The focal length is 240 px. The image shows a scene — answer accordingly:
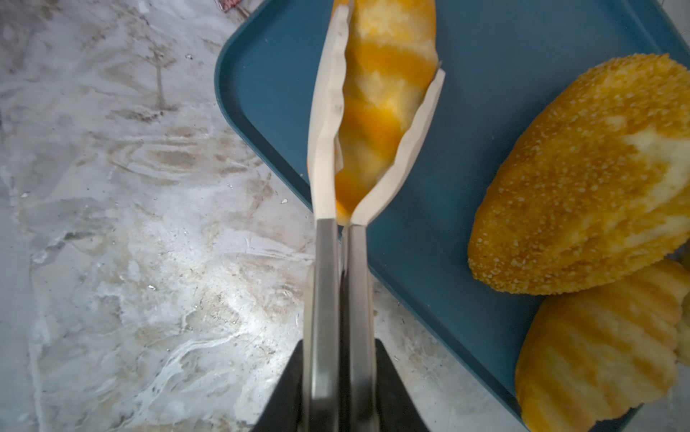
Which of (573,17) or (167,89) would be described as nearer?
(167,89)

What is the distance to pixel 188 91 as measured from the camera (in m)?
0.154

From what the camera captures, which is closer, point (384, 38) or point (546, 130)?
point (384, 38)

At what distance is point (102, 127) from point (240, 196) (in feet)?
0.300

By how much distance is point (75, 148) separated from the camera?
14.9 centimetres

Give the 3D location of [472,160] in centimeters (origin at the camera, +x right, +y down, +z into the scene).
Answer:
(9.3, -3.5, 17.0)

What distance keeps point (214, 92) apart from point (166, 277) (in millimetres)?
116

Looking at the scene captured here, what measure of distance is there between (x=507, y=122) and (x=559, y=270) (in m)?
0.097

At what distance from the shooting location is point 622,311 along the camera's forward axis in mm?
149

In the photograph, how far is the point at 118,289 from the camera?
0.510ft

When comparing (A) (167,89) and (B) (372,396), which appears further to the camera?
(A) (167,89)

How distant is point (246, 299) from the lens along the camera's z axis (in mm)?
164

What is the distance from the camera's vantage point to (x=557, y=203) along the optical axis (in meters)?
0.130

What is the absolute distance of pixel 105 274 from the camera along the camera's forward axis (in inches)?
6.07

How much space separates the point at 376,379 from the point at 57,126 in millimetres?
220

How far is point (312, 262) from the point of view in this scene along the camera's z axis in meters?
0.168

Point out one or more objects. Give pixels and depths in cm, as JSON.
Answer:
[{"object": "striped roll", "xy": [385, 112], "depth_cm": 12.2}]

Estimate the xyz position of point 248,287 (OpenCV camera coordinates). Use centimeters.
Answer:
(-6.2, 4.7, 16.4)
